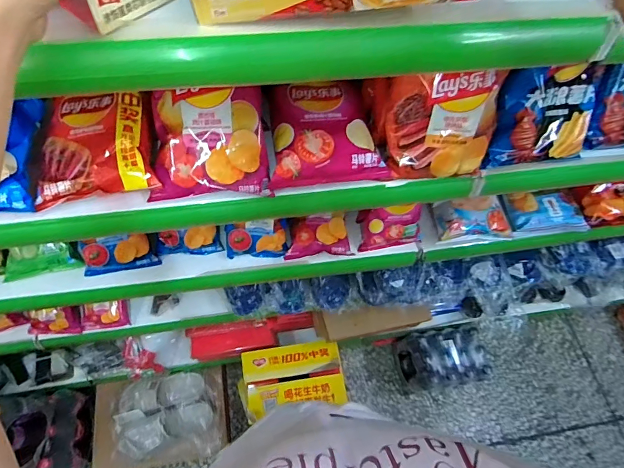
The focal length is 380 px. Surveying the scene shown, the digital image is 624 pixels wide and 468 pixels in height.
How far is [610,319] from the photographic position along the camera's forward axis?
1844mm

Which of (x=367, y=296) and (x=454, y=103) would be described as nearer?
(x=454, y=103)

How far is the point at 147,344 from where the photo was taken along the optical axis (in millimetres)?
1165

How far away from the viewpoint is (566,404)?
1.613 metres

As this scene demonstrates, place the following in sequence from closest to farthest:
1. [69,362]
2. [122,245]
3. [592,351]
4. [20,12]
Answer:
[20,12], [122,245], [69,362], [592,351]

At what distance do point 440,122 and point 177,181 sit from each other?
353 mm

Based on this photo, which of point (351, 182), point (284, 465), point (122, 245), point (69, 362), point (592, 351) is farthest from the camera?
point (592, 351)

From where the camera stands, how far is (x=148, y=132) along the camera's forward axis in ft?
1.650

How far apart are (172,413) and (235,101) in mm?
1036

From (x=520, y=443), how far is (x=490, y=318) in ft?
1.646

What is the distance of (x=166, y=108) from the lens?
1.567 feet

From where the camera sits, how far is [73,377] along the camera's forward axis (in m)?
1.169

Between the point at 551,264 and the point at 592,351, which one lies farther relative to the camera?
the point at 592,351

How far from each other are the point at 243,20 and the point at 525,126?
44.2cm

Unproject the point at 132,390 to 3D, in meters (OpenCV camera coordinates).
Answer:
(-0.580, 0.502, 1.192)

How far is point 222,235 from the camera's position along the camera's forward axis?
0.748 meters

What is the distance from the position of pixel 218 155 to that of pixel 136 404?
102.2 cm

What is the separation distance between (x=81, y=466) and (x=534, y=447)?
1.586 metres

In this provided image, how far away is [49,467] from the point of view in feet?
3.323

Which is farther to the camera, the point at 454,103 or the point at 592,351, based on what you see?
the point at 592,351

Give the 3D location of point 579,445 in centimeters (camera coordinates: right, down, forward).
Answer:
(101.0, 80.2, 153.4)

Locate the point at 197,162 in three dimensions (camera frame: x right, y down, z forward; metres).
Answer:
(-0.150, -0.093, 0.488)

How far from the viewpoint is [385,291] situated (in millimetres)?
955
